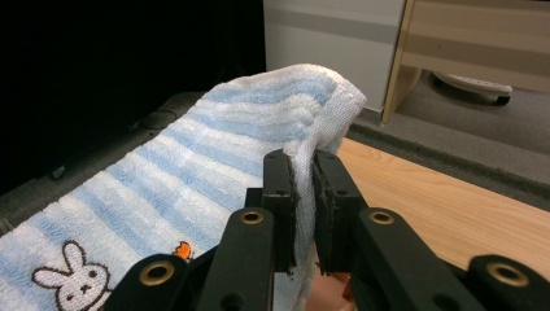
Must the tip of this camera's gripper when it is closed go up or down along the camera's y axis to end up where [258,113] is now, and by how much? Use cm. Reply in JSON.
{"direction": "up", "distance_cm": 2.8}

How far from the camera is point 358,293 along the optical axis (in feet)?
0.229

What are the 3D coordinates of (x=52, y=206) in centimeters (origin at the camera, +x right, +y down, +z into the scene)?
(-8.7, 2.0, 10.9)

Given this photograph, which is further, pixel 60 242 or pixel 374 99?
pixel 374 99

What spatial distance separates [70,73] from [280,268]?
132.5cm

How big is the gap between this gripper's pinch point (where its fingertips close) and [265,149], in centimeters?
2.5

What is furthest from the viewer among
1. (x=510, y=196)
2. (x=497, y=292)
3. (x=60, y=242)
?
(x=510, y=196)

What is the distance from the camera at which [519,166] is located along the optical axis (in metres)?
1.147

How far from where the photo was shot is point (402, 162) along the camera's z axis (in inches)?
15.28

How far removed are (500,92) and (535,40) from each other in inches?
23.37

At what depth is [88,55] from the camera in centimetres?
110.5

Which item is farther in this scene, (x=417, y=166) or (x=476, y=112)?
(x=476, y=112)

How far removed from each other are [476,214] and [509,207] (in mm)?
40

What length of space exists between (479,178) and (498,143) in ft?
0.814

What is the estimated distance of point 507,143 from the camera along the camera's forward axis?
1.253 metres

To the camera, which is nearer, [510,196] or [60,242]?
[60,242]

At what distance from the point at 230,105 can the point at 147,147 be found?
52 mm

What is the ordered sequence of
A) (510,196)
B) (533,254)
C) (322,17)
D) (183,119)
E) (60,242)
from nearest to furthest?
1. (60,242)
2. (183,119)
3. (533,254)
4. (510,196)
5. (322,17)

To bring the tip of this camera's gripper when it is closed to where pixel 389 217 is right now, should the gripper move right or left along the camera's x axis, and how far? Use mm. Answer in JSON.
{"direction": "right", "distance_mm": 19}

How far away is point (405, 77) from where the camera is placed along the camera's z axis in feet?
4.618

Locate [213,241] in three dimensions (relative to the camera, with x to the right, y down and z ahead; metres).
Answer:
(-0.022, 0.031, 0.101)

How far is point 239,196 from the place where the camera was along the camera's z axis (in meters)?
0.117

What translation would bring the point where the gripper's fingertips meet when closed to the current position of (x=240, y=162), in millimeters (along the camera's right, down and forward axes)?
(-25, -3, 22)

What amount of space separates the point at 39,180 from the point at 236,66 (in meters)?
1.011

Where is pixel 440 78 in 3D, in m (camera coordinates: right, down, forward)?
(0.949, -0.440, 1.603)

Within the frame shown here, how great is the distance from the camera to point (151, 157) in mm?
147

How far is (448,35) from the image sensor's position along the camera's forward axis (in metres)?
1.068
